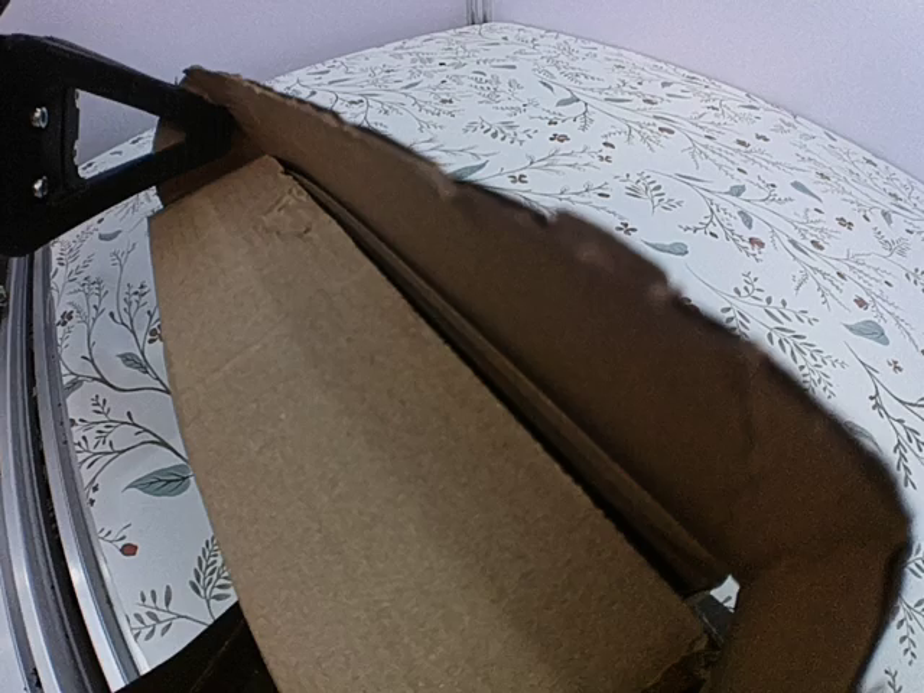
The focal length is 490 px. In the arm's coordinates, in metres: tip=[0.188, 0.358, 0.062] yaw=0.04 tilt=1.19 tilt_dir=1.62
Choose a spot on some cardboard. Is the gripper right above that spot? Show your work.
Cardboard: at (264, 288)
Going straight down, the gripper lands at: (469, 597)
Offset right in the picture: about -0.040 m
Offset up in the picture: about 0.052 m
Picture right, in the arm's axes = (cos(yaw), sin(yaw)) = (cos(0.04), sin(0.04)) = (0.999, 0.040)
Picture up, in the arm's axes = (-sin(yaw), cos(yaw)) = (-0.040, 0.999)
Move = offset right * picture right + offset up * picture up = -0.040 * (0.999, 0.040) + 0.052 * (-0.040, 0.999) = (-0.042, 0.050) m
New position = tip + move = (0.188, 0.358) + (-0.042, 0.050) = (0.146, 0.408) m
Distance to move = sqrt((-0.042)^2 + 0.050^2) = 0.065 m
Lined up (within 0.02 m)? 0.065 >= 0.02, so no
